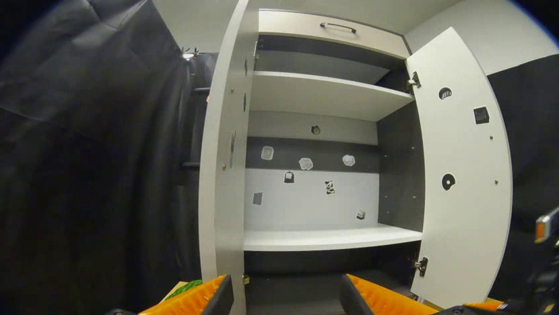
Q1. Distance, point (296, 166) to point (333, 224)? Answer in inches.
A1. Best guess: 9.7 in.

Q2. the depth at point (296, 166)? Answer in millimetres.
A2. It's 668 mm away.

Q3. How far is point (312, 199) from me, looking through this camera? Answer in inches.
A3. Around 25.8 in.

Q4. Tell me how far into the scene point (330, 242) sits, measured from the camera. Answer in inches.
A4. Point (330, 242) sits about 16.1 in away.

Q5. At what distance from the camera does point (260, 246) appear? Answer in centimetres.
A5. Approximately 37.8 cm.

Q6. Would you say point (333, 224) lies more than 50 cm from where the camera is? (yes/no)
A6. yes

